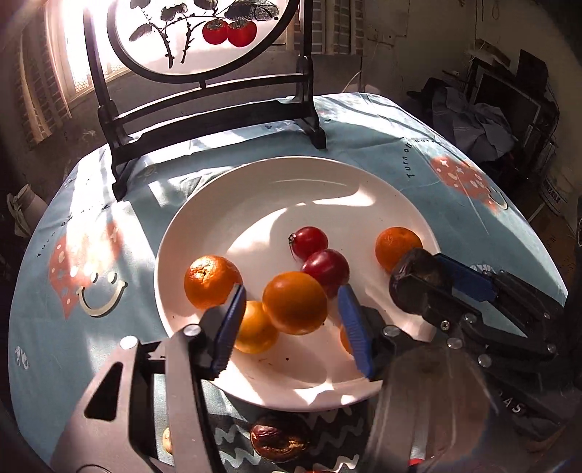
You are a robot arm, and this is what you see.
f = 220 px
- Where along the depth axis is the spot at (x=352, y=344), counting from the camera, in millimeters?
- 86 millimeters
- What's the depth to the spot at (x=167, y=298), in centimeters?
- 15.0 centimeters
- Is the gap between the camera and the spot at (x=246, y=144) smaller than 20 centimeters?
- No
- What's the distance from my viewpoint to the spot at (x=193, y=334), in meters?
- 0.072 meters
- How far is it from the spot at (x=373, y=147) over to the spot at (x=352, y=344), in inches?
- 13.0 inches
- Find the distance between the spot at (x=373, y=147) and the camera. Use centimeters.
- 33.4 centimeters
